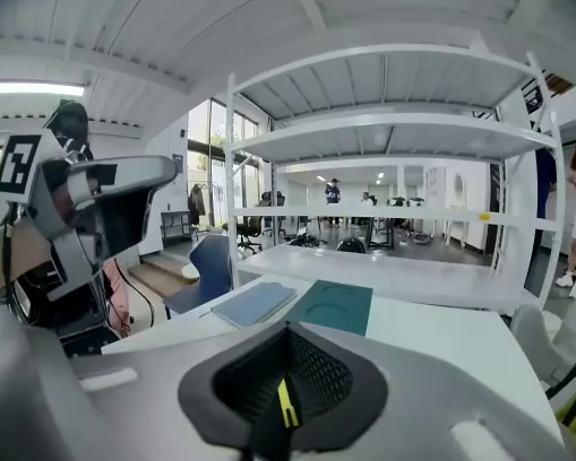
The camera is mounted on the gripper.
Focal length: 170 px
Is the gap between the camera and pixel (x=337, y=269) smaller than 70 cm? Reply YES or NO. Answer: NO
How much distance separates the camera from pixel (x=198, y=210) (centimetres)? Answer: ~431.4 cm
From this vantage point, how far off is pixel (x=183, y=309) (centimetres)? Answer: ~98.3 cm
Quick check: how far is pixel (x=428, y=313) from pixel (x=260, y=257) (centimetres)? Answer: ~104.6 cm
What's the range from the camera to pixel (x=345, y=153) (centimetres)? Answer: ~117.1 cm
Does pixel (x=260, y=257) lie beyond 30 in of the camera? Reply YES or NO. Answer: YES
